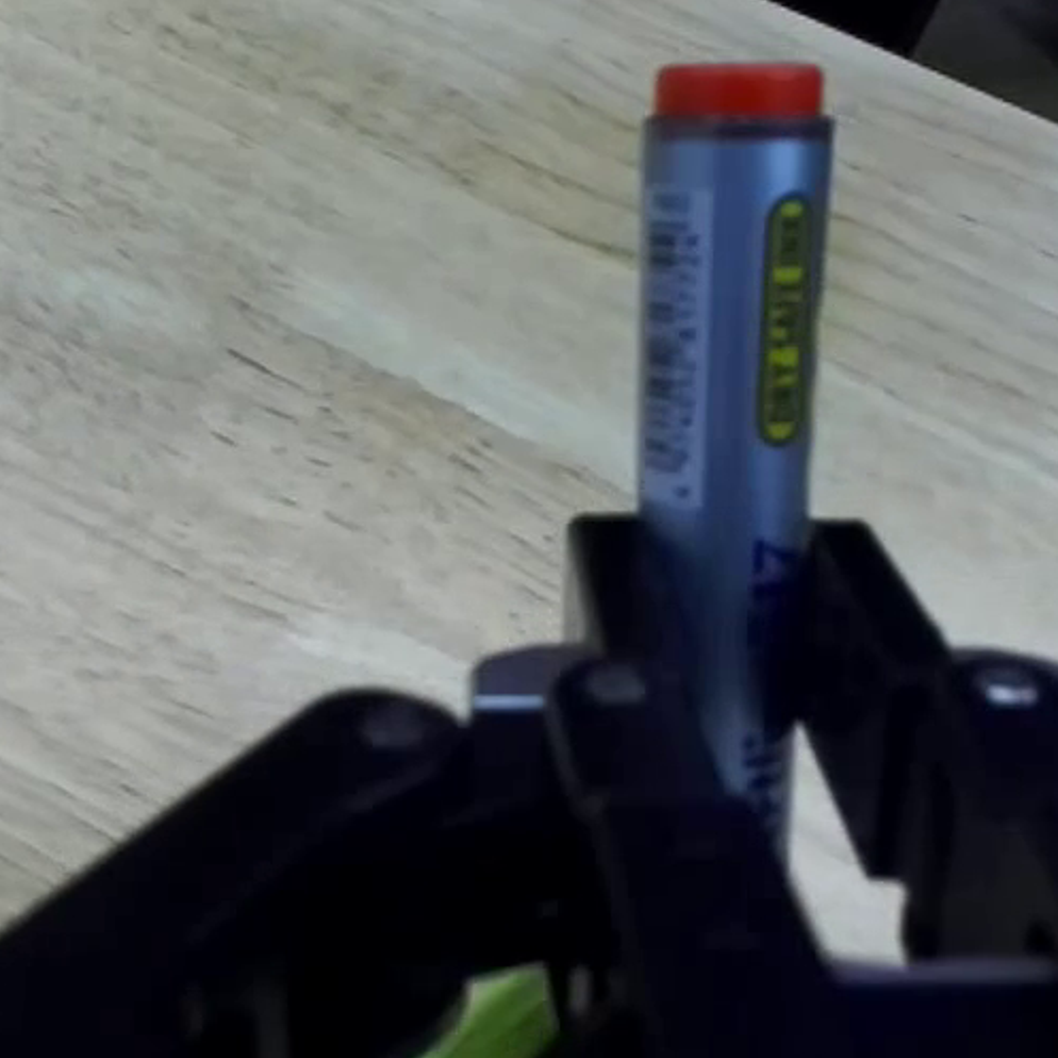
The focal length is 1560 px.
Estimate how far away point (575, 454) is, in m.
0.34
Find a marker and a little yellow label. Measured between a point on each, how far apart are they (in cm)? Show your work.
Marker: pixel (739, 126), depth ≈ 15.1 cm
Little yellow label: pixel (786, 228), depth ≈ 15.4 cm
Offset across the image ≈ 1.1 cm
Depth offset = 15.4 − 15.1 = 0.3 cm
Total distance = √(offset across the image² + depth offset²) = √(1.1² + 0.3²) = 1.1 cm
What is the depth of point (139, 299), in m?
0.35
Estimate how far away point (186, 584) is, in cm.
32.5
